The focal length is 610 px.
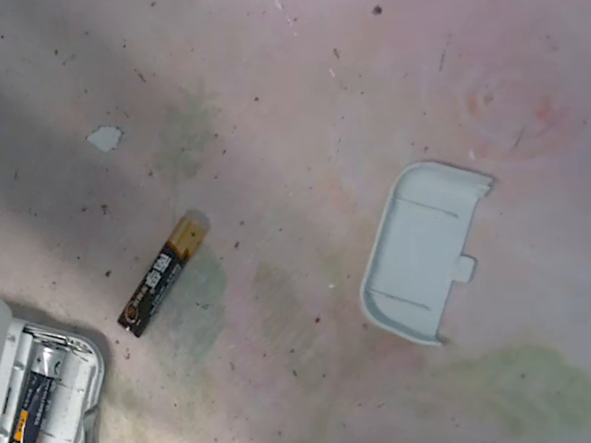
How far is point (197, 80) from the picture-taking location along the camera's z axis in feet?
0.81

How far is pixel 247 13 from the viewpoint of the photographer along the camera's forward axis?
0.844 feet

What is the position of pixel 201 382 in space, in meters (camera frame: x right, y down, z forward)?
(-0.031, 0.053, 0.217)

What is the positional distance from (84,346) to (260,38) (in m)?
0.13

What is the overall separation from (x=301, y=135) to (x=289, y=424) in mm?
98

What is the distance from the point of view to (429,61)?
0.866 feet

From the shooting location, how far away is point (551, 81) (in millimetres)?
269

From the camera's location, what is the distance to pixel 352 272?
0.780ft

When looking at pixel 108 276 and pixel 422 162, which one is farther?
pixel 422 162

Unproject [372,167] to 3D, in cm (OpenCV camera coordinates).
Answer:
(2.4, -1.6, 24.9)

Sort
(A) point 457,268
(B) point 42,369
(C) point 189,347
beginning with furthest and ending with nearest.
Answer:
(A) point 457,268 → (C) point 189,347 → (B) point 42,369

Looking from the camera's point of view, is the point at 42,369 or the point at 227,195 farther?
the point at 227,195

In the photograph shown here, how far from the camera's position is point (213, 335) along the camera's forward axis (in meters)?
0.22

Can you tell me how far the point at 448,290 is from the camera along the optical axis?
241 millimetres

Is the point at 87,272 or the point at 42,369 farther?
the point at 87,272

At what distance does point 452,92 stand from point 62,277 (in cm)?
15.2

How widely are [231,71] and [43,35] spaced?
74 mm

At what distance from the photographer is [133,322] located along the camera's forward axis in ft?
0.69

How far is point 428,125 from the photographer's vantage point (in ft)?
0.84

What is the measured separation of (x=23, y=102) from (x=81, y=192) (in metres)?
0.04

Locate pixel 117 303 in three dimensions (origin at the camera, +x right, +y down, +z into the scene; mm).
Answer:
(-63, 27, 218)

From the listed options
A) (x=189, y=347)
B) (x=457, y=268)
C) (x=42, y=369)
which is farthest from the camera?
(x=457, y=268)

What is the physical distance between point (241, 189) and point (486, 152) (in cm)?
8.4
